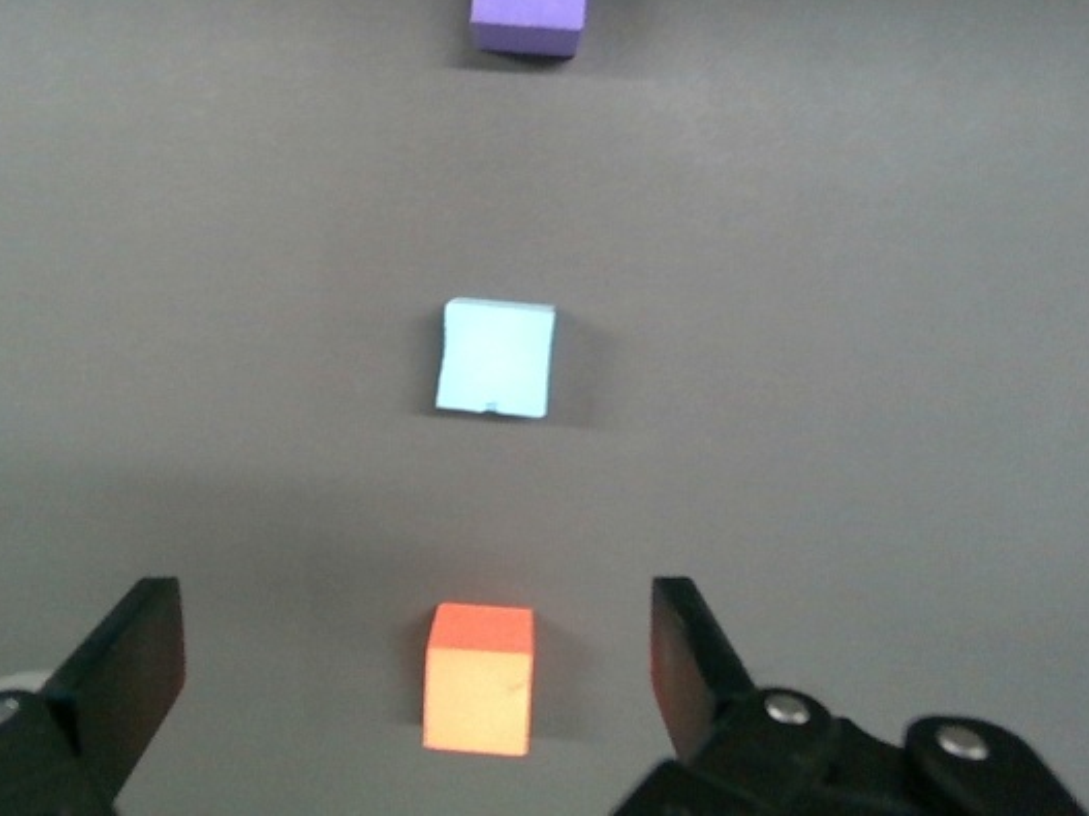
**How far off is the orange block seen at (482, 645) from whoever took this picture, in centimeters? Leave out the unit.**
48.0

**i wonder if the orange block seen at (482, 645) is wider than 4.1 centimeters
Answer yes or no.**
Yes

